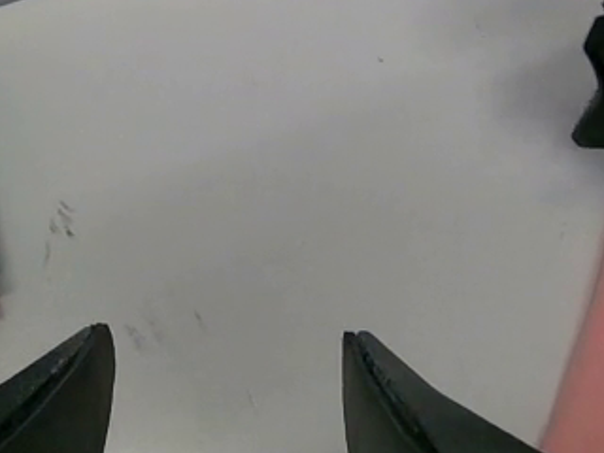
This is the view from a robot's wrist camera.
In this image, the depth of the spot at column 38, row 250 is roughly 44.0cm.
Seen from the camera, the spot at column 484, row 408 lies at a depth of 43.5cm.
The range from the camera to the spot at column 463, row 204 is 48.9cm.
The Euclidean distance from the spot at column 21, row 125 to the spot at column 302, row 180 measures 18.6cm.
The distance between the camera and the spot at column 91, row 293 comes out to 43.3cm.
The camera sees the spot at column 553, row 136 at a depth of 51.9cm.
Relative to the camera, the spot at column 302, row 180 sits at a depth of 48.1cm.
